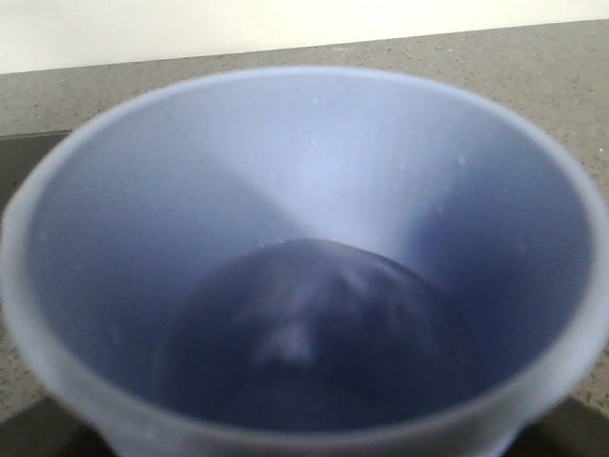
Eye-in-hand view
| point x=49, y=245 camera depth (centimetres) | 7.9 |
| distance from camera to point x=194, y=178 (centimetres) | 11.6 |
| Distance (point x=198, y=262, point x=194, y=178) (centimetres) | 2.2 |
